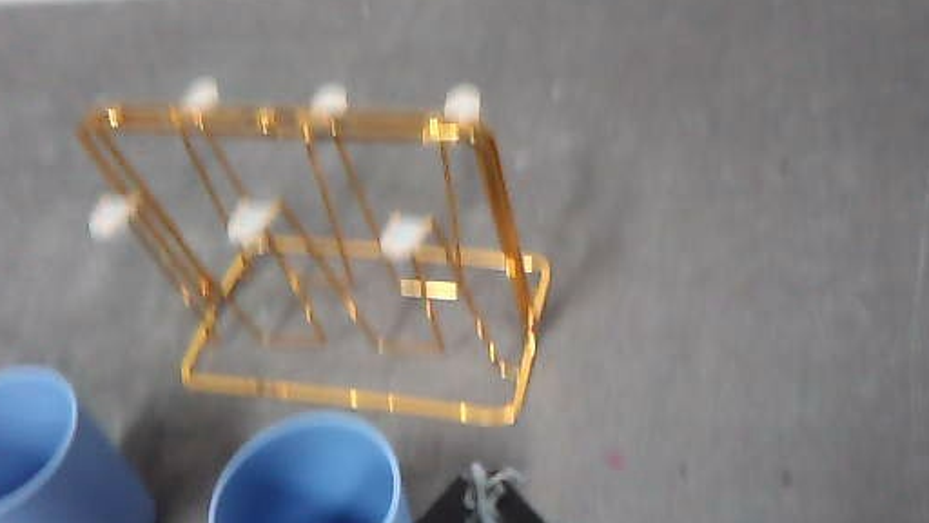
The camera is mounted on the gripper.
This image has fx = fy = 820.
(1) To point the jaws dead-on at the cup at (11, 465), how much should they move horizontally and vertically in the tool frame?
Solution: left by 25.0cm, down by 14.7cm
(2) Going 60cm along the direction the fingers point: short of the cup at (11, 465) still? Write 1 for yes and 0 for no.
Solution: 0
